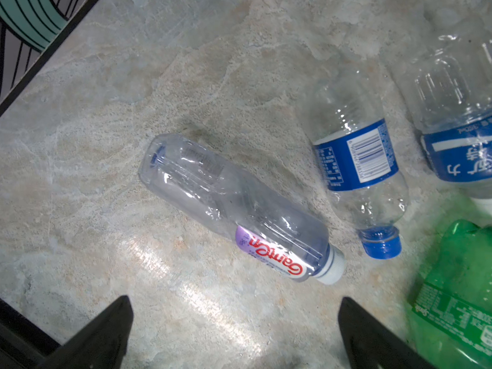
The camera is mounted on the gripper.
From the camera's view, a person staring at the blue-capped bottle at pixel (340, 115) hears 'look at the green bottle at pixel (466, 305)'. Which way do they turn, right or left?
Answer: Right.
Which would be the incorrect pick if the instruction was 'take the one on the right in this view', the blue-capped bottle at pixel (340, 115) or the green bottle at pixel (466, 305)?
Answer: The blue-capped bottle.
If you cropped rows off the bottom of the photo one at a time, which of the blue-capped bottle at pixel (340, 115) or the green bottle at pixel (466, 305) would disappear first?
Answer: The green bottle.
